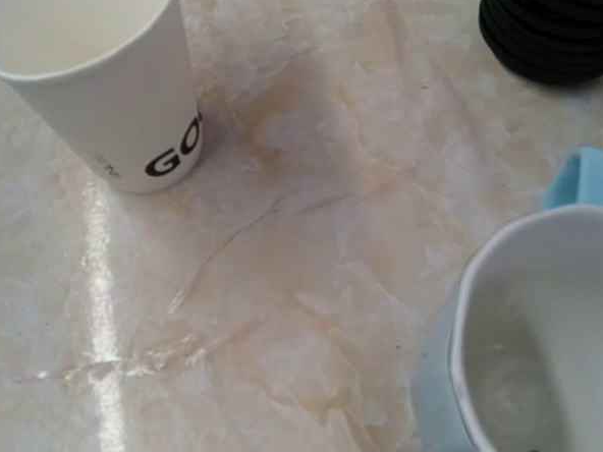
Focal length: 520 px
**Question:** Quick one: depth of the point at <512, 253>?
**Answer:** approximately 13.6cm

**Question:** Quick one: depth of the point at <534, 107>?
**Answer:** approximately 28.1cm

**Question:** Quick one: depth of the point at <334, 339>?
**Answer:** approximately 23.2cm

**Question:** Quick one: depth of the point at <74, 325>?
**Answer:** approximately 23.9cm

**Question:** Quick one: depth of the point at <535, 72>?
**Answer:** approximately 27.2cm

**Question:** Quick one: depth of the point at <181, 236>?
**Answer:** approximately 25.7cm

